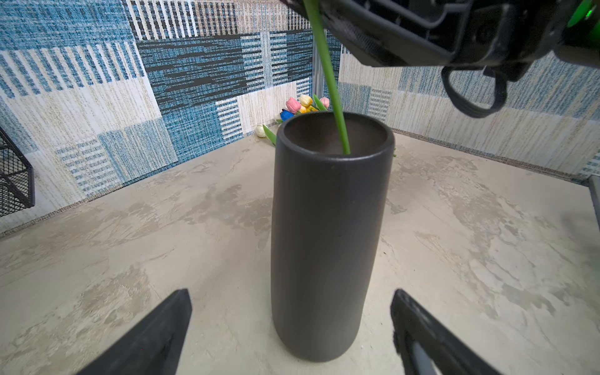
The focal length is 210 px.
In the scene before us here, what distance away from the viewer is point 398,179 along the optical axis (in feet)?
1.49

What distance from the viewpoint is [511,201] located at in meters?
0.39

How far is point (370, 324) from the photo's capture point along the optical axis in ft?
0.78

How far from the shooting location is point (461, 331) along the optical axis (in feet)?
0.76

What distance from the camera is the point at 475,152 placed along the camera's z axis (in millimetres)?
570

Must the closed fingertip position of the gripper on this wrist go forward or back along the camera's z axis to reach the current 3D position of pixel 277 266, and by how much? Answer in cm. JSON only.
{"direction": "forward", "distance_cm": 7.3}

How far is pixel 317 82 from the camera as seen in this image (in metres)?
0.82

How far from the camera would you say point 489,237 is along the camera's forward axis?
32.8cm

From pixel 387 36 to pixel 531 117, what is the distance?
63.5cm

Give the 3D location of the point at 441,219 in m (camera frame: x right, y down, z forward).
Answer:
(0.263, 0.061, 0.361)

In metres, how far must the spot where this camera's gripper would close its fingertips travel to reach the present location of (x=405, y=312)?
0.05

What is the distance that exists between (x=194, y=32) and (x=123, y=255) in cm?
46.5

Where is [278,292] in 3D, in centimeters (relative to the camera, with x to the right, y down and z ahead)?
(-0.8, 9.0, 18.1)

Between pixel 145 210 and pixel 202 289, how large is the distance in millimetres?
218

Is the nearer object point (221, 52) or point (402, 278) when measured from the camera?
point (402, 278)

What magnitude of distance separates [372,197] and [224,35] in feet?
1.95

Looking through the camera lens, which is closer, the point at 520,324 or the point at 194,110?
the point at 520,324

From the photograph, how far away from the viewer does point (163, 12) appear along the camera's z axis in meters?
0.44

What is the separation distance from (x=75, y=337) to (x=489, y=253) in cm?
54.3

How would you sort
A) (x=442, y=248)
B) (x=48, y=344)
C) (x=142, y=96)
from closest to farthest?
(x=48, y=344), (x=442, y=248), (x=142, y=96)

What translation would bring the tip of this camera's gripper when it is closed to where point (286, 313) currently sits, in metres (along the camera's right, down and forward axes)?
(-0.001, 0.059, 0.091)

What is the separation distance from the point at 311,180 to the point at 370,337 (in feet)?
0.70

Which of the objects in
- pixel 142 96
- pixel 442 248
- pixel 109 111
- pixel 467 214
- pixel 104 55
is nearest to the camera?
pixel 442 248

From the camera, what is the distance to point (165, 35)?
1.495 ft

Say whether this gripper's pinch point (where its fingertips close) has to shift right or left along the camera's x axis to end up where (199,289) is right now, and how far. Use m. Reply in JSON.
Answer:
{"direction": "left", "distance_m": 0.115}

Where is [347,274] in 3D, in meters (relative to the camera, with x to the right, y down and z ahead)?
(0.040, 0.060, 0.145)

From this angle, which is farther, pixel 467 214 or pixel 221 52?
pixel 221 52
